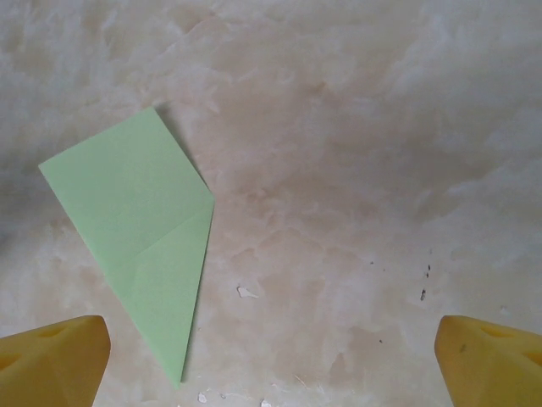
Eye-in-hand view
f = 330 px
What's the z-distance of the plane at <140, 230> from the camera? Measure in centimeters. 27.2
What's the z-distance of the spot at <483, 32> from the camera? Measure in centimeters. 20.6
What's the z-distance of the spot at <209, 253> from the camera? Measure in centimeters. 24.8
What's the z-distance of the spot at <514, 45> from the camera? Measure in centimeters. 19.8
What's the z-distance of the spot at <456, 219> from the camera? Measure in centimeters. 19.3
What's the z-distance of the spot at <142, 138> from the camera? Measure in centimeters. 28.6
